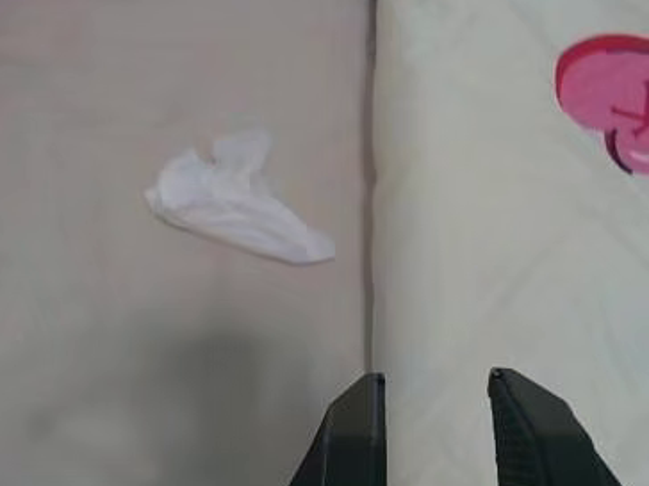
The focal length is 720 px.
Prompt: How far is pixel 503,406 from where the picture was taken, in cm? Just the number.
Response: 10.1

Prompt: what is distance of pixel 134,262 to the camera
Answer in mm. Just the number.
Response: 354

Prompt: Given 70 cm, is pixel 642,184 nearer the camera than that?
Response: yes

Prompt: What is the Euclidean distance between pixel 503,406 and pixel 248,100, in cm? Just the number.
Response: 30.7

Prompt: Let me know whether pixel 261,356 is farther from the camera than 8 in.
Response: yes

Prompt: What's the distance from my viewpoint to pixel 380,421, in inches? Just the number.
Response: 3.6

